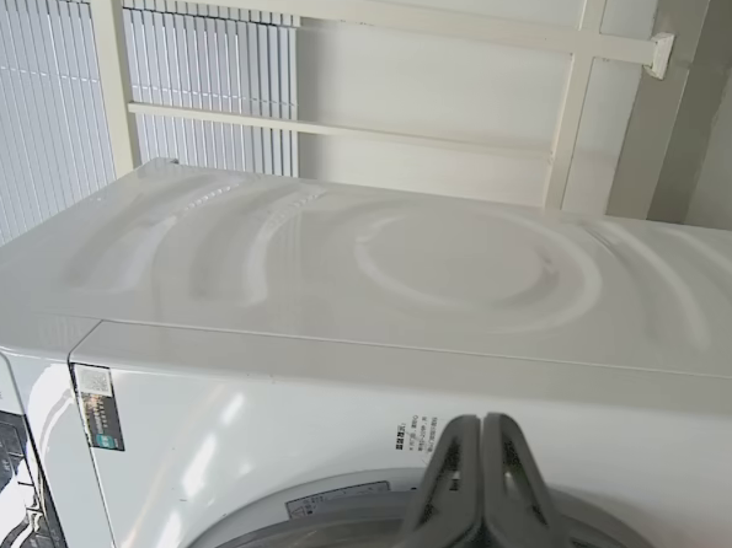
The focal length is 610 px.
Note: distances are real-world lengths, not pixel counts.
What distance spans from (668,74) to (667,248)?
0.561 m

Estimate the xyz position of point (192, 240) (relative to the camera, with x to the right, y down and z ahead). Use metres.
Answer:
(-0.153, -0.028, 0.577)

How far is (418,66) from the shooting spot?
3.898 ft

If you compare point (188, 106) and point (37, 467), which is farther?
point (188, 106)

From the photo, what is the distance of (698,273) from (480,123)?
2.340ft

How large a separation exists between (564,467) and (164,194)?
499 millimetres

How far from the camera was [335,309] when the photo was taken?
18.47 inches

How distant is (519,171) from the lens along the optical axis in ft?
4.061

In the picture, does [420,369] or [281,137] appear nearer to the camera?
[420,369]

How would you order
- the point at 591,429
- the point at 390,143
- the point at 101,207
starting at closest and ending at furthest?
1. the point at 591,429
2. the point at 101,207
3. the point at 390,143

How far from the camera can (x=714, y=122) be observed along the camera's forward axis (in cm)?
100.3

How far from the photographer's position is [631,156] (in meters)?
1.145

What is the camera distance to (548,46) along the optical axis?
1080 mm

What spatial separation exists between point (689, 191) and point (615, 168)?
173 mm

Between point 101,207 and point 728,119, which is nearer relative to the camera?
point 101,207

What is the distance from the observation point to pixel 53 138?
4.435 feet

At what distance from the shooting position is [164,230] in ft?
1.951

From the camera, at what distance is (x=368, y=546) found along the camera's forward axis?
0.389 metres

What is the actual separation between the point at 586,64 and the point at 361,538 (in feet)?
3.180

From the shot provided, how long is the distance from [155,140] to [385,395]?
1.080 meters

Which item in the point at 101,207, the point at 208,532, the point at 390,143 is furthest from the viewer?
the point at 390,143

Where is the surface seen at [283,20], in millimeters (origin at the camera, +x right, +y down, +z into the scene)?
(-146, -463, 1197)

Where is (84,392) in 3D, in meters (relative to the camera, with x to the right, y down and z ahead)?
(-0.178, 0.078, 0.410)
